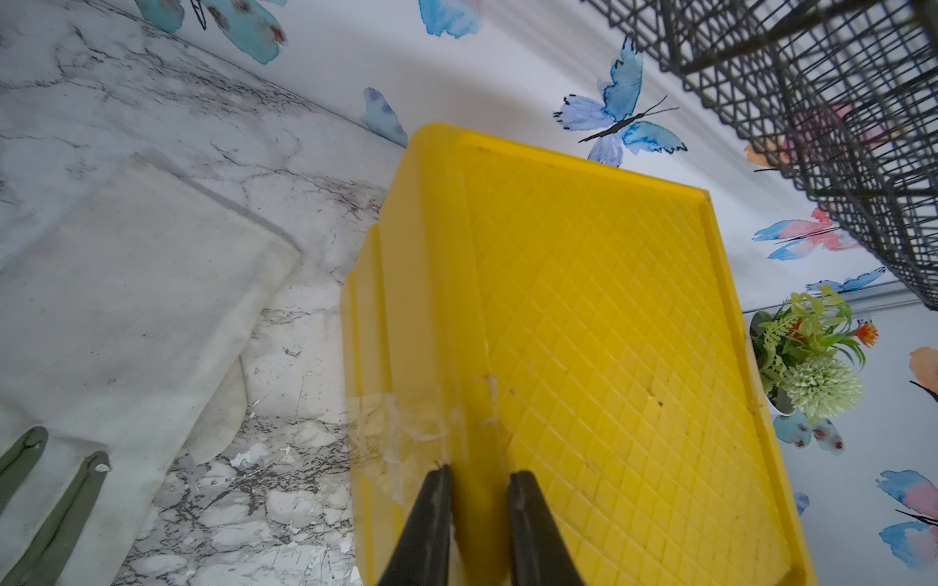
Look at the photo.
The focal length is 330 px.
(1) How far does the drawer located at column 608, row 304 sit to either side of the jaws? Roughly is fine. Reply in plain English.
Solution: The lateral shift required before the jaws line up with the drawer located at column 608, row 304 is 0.05 meters to the right.
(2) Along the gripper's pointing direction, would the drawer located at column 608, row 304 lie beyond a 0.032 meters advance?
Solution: yes
